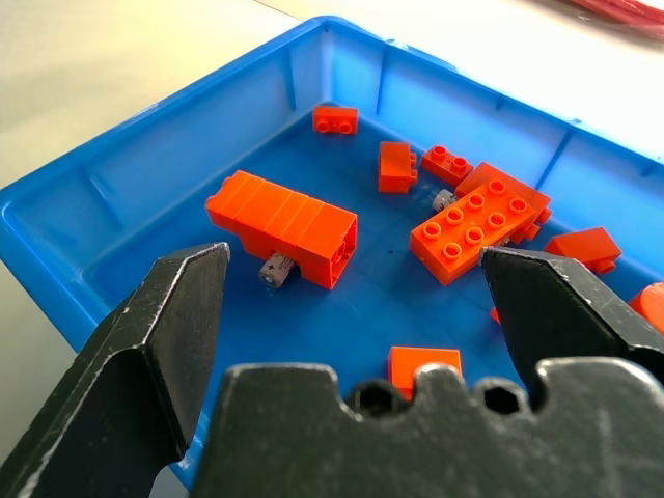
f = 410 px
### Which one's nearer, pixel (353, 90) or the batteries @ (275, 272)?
The batteries @ (275, 272)

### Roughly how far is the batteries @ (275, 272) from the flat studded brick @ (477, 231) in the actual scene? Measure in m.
0.106 m

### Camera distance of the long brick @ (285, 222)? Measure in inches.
8.0 in

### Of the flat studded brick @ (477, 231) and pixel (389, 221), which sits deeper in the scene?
Pixel (389, 221)

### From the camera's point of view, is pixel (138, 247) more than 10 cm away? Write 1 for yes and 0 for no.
1

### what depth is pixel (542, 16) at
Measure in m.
0.400 m

